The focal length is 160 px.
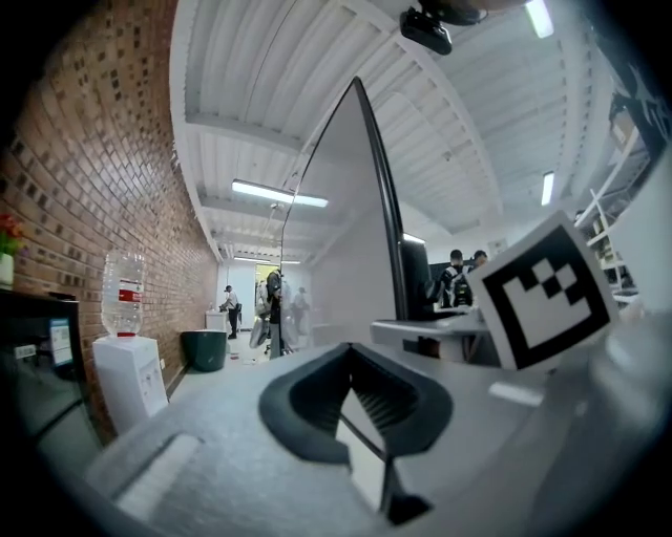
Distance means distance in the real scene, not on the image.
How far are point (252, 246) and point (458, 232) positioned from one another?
4.961 meters

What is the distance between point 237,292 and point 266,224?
1639mm

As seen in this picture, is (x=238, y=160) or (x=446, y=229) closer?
(x=238, y=160)

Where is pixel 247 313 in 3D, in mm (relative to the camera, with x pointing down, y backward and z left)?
(1080, -3173, 2069)

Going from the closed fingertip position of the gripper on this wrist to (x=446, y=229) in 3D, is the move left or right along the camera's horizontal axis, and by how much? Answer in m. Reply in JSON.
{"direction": "right", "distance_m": 2.500}

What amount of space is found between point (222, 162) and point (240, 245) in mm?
2174

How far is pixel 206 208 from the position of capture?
6.587 ft

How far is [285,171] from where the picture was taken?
177.1 cm

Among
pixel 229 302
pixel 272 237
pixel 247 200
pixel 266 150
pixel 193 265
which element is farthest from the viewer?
pixel 272 237

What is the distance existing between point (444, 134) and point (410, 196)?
1160mm

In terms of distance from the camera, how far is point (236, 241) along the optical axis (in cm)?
309.6

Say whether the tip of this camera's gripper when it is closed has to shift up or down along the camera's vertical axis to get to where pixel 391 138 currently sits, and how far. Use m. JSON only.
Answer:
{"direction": "up", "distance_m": 1.397}

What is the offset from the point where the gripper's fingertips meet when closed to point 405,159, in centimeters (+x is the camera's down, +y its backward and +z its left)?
(-133.6, -152.7, -79.5)

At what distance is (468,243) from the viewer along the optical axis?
3.116 meters

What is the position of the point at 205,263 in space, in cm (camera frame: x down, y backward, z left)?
(-2.3, -239.7, 246.7)

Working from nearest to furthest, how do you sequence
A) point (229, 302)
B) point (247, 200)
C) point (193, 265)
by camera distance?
point (193, 265) → point (247, 200) → point (229, 302)

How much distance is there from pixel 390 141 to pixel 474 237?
3.158m

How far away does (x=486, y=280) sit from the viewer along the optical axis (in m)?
0.064

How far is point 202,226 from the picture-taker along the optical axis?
1978 millimetres

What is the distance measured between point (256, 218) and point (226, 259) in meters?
1.310

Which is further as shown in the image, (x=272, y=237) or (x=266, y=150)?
(x=272, y=237)

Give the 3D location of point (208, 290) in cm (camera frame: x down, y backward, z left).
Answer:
(50.8, -265.1, 265.8)

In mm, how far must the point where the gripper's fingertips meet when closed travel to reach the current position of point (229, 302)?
3772

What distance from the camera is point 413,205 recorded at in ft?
7.854

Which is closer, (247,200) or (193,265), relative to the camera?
(193,265)

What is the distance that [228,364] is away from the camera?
1.831m

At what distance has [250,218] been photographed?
2.682 metres
